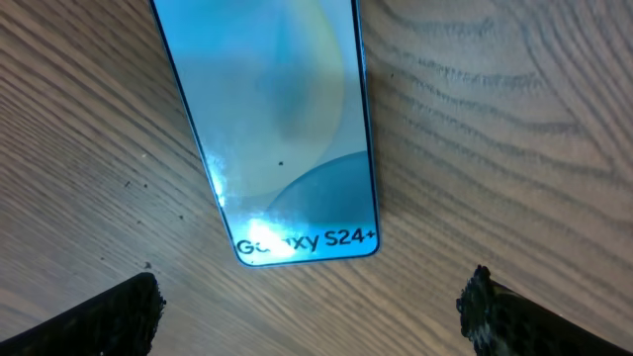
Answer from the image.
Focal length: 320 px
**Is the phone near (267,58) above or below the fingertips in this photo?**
above

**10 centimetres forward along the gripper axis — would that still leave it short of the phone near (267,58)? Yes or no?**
no

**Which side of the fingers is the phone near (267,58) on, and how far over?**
left 1.8 centimetres

